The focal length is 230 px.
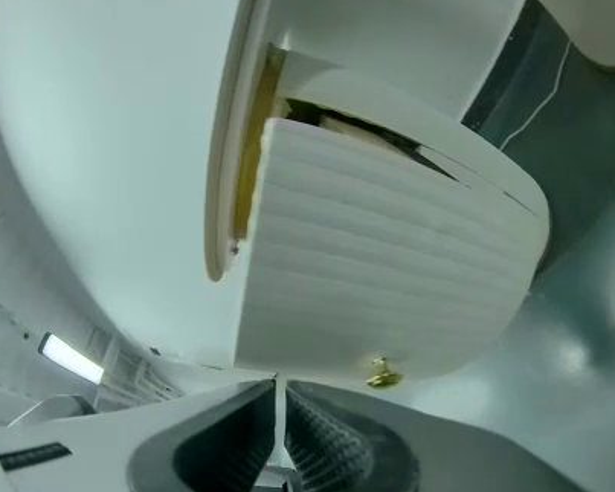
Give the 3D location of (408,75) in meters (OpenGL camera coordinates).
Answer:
(0.324, 0.545, -0.634)

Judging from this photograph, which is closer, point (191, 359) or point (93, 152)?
point (93, 152)

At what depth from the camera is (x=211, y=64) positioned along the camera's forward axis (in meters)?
0.606

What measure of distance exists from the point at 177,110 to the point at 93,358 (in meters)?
3.497

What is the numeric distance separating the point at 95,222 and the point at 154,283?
0.622 m

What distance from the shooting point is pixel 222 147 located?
8.89 inches

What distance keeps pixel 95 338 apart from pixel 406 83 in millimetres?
3996

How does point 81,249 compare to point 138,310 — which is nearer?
point 81,249

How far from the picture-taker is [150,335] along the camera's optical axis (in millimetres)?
2294

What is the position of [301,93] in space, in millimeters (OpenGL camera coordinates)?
(-5, 206, -287)

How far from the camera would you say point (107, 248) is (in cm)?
121.3

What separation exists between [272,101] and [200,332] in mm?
2353

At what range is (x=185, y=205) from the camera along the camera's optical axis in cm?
100.3

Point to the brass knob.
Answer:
(383, 375)

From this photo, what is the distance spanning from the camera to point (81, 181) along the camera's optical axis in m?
0.854

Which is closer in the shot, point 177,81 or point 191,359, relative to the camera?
point 177,81

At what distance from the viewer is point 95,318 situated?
210.8cm

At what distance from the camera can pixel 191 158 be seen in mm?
838
